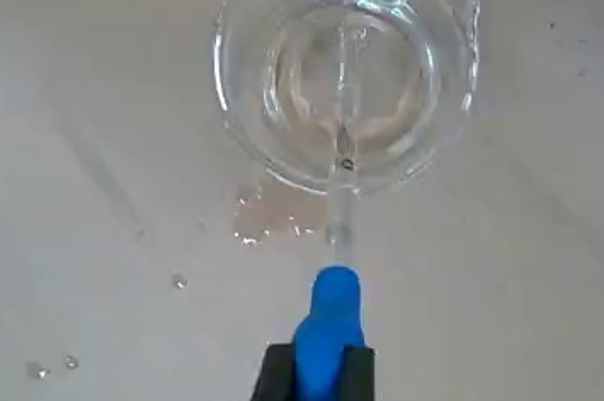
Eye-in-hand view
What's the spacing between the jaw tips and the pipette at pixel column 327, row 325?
0.013 m.
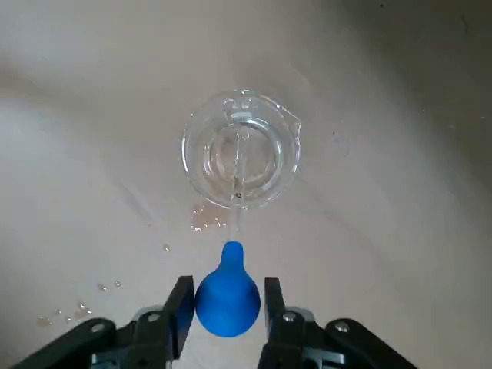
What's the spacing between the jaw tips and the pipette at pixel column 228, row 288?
0.006 m.
